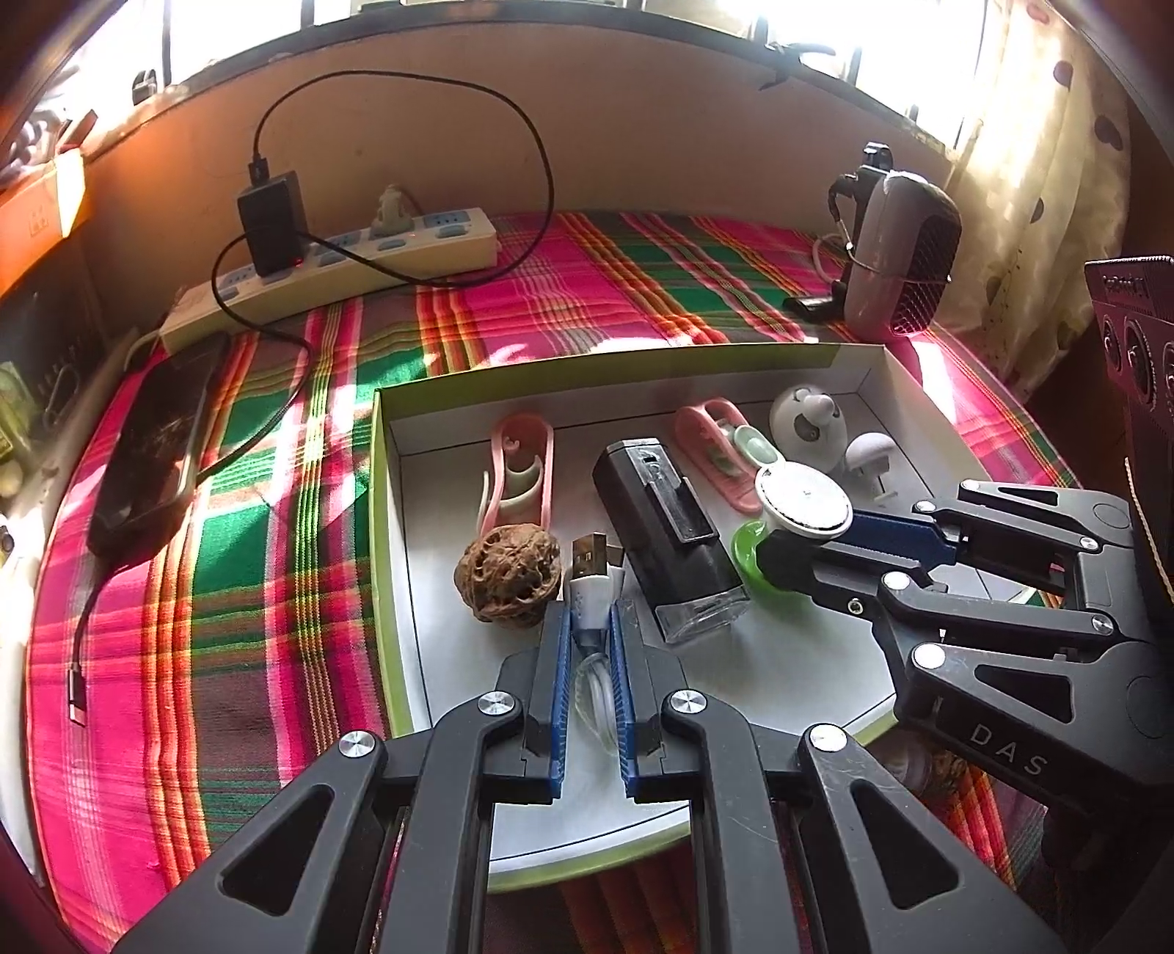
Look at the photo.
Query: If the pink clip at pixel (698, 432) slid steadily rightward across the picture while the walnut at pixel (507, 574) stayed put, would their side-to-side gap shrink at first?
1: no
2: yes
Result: 1
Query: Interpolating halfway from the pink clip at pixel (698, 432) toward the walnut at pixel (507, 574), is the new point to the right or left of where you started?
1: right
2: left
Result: 2
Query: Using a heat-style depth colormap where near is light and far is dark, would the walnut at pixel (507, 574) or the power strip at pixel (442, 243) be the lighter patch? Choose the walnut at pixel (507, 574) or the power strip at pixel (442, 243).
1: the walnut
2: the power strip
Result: 1
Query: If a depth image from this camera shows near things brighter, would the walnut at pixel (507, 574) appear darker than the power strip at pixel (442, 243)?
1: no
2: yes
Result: 1
